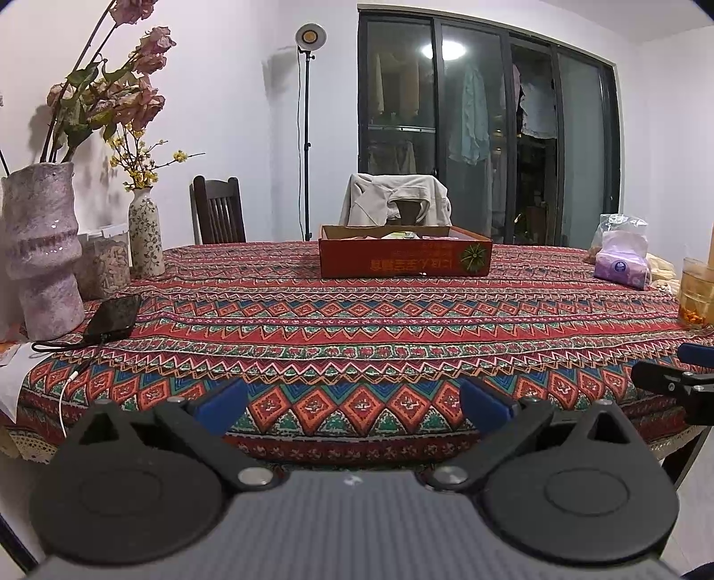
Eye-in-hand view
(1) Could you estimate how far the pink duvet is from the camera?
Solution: Pink duvet not found
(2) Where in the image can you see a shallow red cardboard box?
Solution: x=404, y=259
